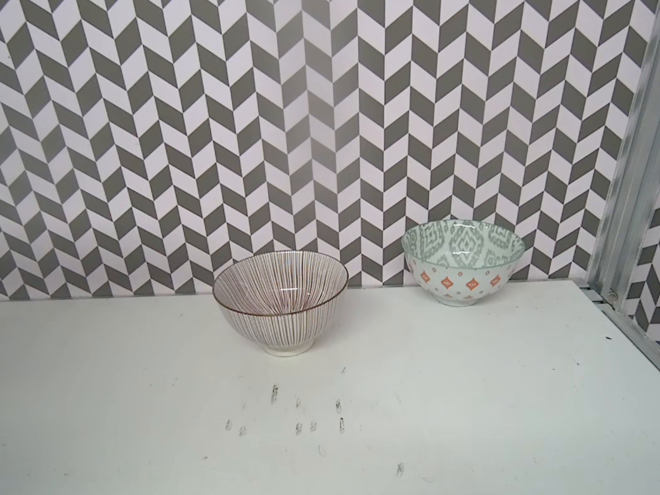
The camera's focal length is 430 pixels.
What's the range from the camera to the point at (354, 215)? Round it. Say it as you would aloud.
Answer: forty-seven centimetres
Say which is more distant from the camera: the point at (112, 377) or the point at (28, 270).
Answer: the point at (28, 270)
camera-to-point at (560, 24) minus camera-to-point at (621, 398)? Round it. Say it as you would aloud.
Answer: nine centimetres
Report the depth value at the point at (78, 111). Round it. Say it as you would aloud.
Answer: forty-three centimetres
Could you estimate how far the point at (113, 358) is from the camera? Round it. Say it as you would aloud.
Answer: thirty-eight centimetres
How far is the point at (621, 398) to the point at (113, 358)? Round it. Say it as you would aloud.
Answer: forty-three centimetres
